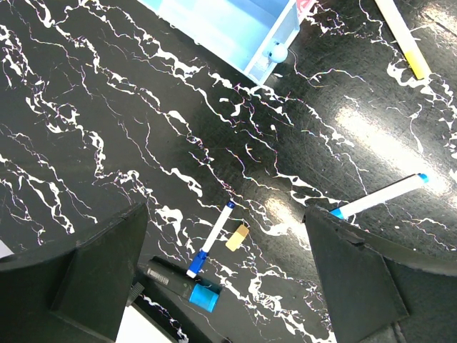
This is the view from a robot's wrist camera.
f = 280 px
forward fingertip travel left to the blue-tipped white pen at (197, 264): 6 centimetres
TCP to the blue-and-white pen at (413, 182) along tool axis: 10 centimetres
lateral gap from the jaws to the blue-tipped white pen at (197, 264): Left by 4 centimetres
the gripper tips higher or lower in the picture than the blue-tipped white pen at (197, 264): Higher
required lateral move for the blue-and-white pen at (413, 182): Right
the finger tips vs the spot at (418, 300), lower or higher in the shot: Higher
